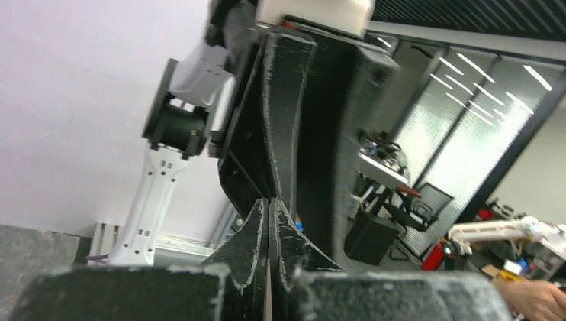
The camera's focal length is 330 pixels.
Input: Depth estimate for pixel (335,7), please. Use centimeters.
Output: 17.4 cm
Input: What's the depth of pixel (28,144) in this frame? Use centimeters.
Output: 64.1 cm
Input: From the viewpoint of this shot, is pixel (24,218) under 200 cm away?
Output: Yes
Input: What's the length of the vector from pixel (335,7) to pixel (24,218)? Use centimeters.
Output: 81.1 cm
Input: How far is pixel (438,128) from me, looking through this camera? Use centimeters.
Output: 429.5 cm
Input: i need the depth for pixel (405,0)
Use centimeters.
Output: 420.2 cm
